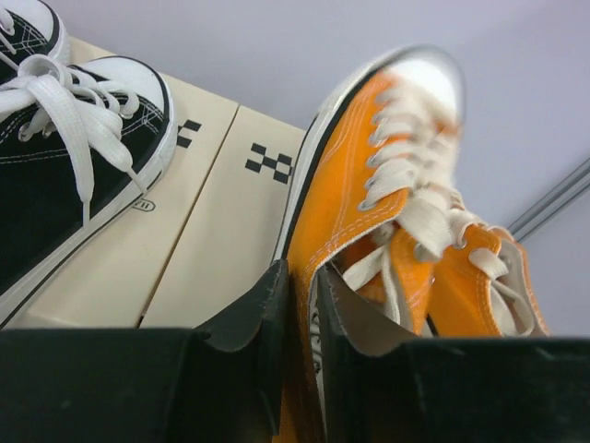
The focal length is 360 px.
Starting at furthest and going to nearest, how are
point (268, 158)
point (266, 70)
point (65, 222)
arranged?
point (266, 70) → point (268, 158) → point (65, 222)

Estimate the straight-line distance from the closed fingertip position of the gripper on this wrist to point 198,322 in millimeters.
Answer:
77

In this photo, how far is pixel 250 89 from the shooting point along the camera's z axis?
1.546 ft

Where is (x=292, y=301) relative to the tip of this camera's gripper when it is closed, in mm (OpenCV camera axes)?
(-3, 9, -19)

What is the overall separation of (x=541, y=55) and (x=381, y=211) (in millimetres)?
509

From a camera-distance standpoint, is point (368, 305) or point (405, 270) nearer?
point (368, 305)

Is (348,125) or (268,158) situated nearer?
(348,125)

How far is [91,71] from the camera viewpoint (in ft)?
0.773

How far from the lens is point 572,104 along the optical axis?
542 millimetres

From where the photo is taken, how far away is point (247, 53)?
442 millimetres

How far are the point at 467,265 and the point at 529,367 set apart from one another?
0.194m

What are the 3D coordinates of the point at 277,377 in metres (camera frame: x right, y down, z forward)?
(-0.006, 0.040, 0.093)

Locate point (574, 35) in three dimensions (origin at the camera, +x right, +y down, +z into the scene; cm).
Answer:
(35.9, -24.3, 46.5)

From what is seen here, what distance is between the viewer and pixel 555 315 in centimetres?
66.6

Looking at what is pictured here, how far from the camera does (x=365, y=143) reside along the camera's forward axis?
0.519 ft

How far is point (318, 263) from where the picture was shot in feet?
0.425

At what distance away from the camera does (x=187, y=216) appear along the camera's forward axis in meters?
0.236

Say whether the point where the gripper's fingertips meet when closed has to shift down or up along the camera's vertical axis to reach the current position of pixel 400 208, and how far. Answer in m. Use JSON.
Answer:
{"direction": "up", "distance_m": 0.024}

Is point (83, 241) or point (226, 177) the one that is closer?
point (83, 241)

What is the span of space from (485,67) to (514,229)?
1.277 feet

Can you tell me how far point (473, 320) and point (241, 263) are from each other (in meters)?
0.137

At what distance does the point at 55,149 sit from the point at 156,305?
3.58 inches

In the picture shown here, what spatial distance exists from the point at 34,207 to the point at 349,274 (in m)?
0.137

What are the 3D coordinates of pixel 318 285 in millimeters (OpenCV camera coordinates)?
(6, 21, 120)

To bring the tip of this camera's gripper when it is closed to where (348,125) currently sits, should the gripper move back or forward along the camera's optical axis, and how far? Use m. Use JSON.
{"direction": "forward", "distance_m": 0.020}

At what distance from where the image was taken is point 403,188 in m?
0.138

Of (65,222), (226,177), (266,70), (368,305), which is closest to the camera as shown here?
(368,305)
